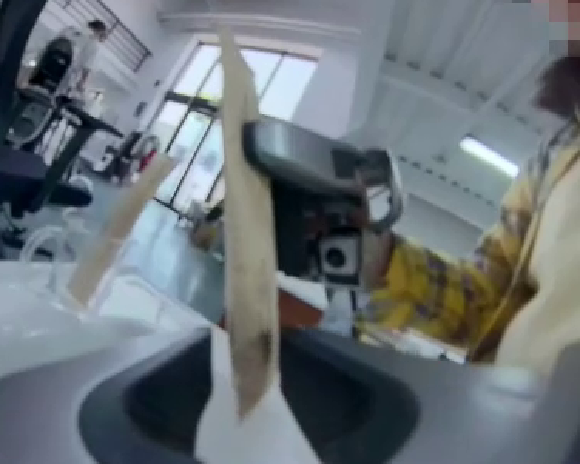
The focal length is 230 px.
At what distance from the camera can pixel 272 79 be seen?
4.282 metres

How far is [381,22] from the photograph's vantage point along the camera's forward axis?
125.4 cm

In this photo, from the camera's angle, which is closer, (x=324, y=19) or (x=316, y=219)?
(x=316, y=219)

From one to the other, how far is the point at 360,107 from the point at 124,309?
277.9cm

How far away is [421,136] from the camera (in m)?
2.704

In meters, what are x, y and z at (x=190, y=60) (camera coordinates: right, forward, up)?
(-2.292, 4.439, 4.208)

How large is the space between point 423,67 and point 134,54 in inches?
240.80

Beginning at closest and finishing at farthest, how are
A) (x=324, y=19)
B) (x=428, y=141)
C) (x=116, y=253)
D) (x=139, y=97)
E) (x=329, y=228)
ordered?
(x=329, y=228) → (x=116, y=253) → (x=428, y=141) → (x=324, y=19) → (x=139, y=97)

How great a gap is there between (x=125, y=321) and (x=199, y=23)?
6.593 meters

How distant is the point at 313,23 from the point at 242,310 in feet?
17.453

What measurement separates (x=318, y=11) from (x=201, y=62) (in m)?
2.911

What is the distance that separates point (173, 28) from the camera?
13.822 ft

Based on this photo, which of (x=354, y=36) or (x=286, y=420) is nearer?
(x=286, y=420)

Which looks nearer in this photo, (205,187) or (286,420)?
(286,420)

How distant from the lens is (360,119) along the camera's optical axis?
2.604m

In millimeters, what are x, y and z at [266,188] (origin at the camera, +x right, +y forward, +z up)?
(-12, 121, 23)

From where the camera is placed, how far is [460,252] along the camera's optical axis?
3.600m

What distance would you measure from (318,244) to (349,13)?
552.1 centimetres

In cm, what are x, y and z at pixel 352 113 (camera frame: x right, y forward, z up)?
(76.8, 253.1, 137.0)

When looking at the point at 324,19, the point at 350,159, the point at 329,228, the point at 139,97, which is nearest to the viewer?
the point at 350,159

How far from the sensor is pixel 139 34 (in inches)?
145.65

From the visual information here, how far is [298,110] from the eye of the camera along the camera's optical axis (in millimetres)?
3876

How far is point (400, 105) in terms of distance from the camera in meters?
2.358
